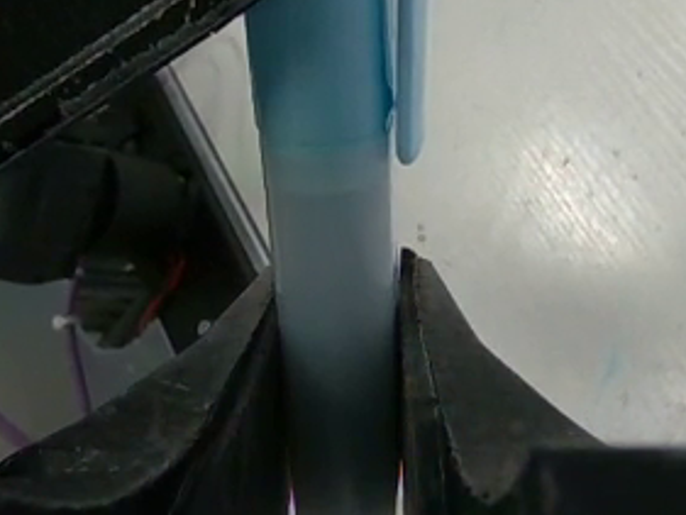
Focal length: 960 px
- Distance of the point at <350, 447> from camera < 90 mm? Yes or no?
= No.
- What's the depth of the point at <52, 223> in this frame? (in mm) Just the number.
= 478
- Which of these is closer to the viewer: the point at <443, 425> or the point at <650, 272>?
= point at <443, 425>
